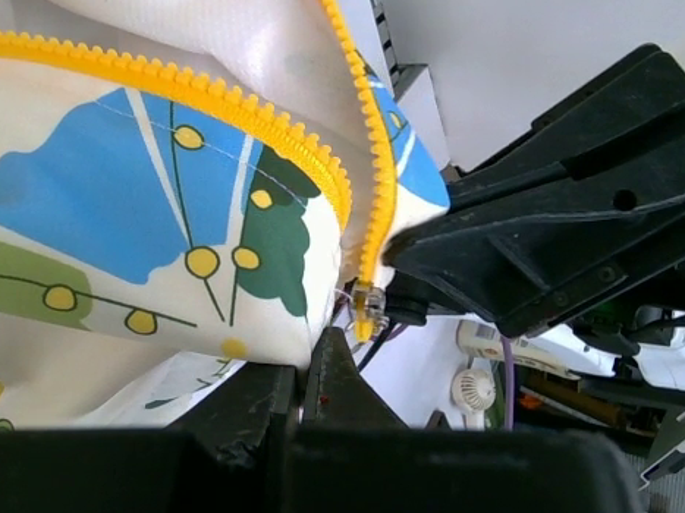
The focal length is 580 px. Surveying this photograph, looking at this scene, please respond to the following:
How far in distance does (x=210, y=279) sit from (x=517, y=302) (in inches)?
5.54

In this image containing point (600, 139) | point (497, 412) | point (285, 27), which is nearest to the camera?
point (285, 27)

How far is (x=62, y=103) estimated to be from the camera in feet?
0.381

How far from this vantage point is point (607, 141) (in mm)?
189

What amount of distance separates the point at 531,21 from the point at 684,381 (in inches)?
14.95

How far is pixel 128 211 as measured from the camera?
0.366 feet

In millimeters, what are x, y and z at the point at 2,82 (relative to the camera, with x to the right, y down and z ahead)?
(-69, -35, 116)

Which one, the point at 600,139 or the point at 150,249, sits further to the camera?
the point at 600,139

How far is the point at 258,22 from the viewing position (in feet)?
0.523

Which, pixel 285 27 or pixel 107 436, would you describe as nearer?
pixel 107 436

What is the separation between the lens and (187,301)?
109mm

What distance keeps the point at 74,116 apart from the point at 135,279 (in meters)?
0.036

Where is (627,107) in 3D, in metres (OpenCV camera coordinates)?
(0.095, -0.050, 0.193)

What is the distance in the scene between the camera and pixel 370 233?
0.164m

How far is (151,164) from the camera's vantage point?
0.115 m

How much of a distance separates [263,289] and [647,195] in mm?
134

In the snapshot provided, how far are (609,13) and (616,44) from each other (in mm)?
31

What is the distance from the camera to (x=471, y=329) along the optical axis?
2.809ft

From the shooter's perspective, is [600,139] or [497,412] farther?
[497,412]

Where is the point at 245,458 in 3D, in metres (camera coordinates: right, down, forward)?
(-0.011, 0.022, 0.063)

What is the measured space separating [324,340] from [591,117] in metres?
0.129

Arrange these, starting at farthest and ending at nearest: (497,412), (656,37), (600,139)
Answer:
(497,412) → (656,37) → (600,139)

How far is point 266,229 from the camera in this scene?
0.111 m
